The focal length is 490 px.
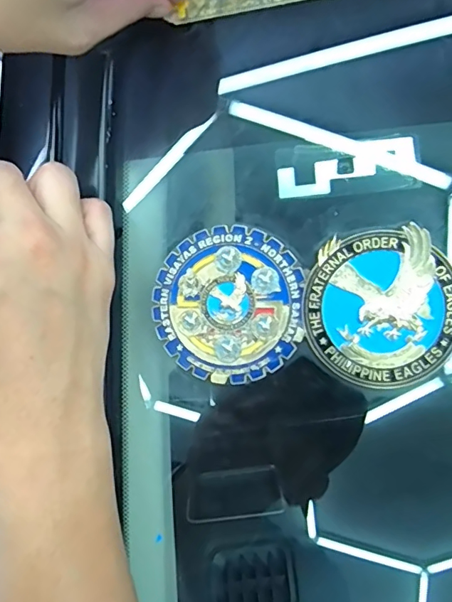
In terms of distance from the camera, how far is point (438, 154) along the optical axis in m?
0.67

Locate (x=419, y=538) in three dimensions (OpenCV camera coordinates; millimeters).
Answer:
(435, 534, 1081)

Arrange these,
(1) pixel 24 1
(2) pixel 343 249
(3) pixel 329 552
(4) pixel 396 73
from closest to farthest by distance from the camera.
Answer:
(1) pixel 24 1
(2) pixel 343 249
(4) pixel 396 73
(3) pixel 329 552

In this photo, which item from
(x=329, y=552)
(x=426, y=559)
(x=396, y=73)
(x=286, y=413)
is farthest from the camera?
(x=329, y=552)

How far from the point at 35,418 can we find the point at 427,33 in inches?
24.84

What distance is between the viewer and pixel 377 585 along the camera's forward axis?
1.07 metres

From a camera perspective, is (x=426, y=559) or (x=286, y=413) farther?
(x=426, y=559)

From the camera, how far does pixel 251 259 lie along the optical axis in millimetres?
231

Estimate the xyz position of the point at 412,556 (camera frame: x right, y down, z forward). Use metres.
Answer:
(0.415, 0.568, 1.070)

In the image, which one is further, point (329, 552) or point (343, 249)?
point (329, 552)

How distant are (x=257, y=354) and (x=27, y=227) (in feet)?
0.37

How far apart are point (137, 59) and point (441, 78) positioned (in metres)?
0.52

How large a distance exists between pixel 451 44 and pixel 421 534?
98.8 centimetres

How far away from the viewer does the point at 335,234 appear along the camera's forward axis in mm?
226

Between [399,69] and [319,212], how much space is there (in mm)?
501

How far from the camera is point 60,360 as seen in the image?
0.657 ft

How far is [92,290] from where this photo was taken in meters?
0.21

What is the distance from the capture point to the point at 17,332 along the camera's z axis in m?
0.19

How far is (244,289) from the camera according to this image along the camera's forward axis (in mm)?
230

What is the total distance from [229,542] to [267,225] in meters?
0.36

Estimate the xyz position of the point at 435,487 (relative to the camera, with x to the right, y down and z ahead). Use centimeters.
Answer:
(48.9, 43.6, 112.2)

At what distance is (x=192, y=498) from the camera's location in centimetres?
53.1
